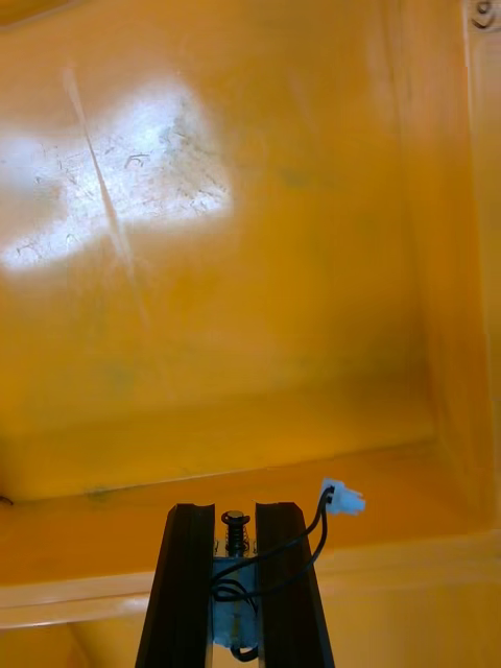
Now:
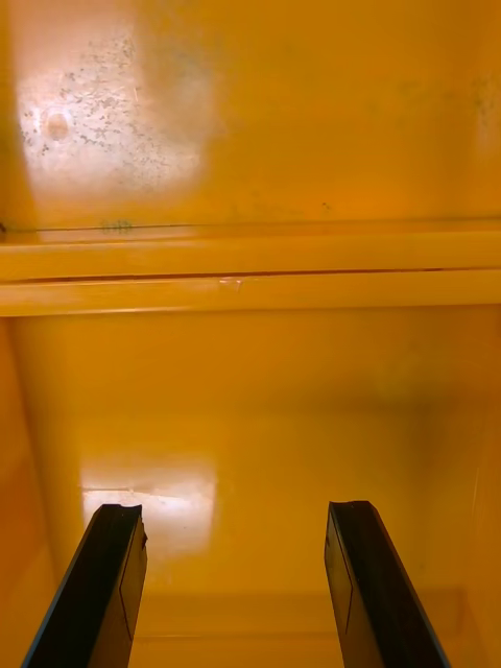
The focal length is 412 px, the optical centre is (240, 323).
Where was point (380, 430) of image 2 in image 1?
[353, 606]
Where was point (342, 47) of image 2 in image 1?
[240, 341]
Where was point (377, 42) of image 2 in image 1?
[269, 332]
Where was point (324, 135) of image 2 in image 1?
[242, 406]
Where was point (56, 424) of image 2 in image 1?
[90, 621]
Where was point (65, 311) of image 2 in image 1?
[60, 618]
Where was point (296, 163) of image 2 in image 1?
[225, 430]
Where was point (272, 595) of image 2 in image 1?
out of view
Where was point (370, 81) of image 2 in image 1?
[271, 362]
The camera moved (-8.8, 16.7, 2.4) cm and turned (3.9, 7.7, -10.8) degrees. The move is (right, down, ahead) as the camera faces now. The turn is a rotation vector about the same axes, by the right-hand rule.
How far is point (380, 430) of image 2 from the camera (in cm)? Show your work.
In image 1: (353, 606)
Lens distortion: small
Corrected for the turn = (353, 606) rotated by (-3.9, -7.7, 10.8) degrees = (241, 655)
Parallax in y = 655 − 430 = 225 px
Pixels from centre = 655 − 323 = 332 px
Depth = (focal length × move down − pixels from centre × move ahead) / parallax = (412 × 16.7 − 332 × 2.4) / 225 = (6880.4 − 796.8) / 225 = 6083.6 / 225 = 27.0 cm
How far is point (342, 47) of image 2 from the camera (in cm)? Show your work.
In image 1: (240, 341)
Lens distortion: small
Corrected for the turn = (240, 341) rotated by (-3.9, -7.7, 10.8) degrees = (178, 364)
Parallax in y = 364 − 47 = 317 px
Pixels from centre = 364 − 323 = 41 px
Depth = (focal length × move down − pixels from centre × move ahead) / parallax = (412 × 16.7 − 41 × 2.4) / 317 = (6880.4 − 98.4) / 317 = 6782 / 317 = 21.4 cm
